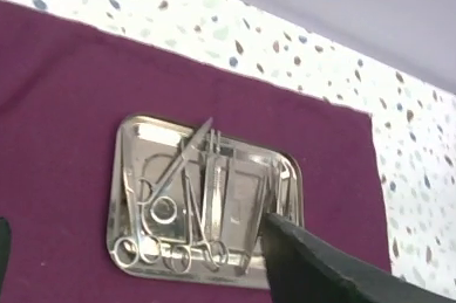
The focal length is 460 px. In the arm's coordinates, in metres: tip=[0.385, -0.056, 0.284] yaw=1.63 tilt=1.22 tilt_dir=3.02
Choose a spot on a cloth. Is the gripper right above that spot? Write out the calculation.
Cloth: at (16, 95)
Going straight down, the gripper lands at: (1, 272)
Gap right in the picture ≈ -0.004 m
Gap up in the picture ≈ 0.158 m
Picture right, in the arm's axes = (cos(yaw), sin(yaw)) = (cos(1.63), sin(1.63)) = (-0.059, 0.998)
Picture up, in the arm's axes = (-sin(yaw), cos(yaw)) = (-0.998, -0.059)
Move = gap right · picture right + gap up · picture up = -0.004 · (-0.059, 0.998) + 0.158 · (-0.998, -0.059) = (-0.157, -0.013) m
New position = tip + move = (0.385, -0.056) + (-0.157, -0.013) = (0.228, -0.069) m
Length of the move = √((-0.157)² + (-0.013)²) = 0.158 m
Lined up (within 0.02 m)? 0.158 ≥ 0.02, so no
